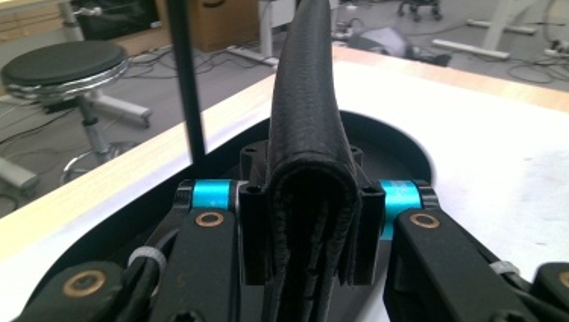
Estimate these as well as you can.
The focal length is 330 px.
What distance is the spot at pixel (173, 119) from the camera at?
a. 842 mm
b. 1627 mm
b
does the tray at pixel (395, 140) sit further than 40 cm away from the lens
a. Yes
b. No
b
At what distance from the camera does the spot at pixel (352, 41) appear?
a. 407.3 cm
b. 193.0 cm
b
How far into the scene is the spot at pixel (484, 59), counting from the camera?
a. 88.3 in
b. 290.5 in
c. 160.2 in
a
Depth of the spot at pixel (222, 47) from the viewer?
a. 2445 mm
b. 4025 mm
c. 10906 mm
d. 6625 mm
a
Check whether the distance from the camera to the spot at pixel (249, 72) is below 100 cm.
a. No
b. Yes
a
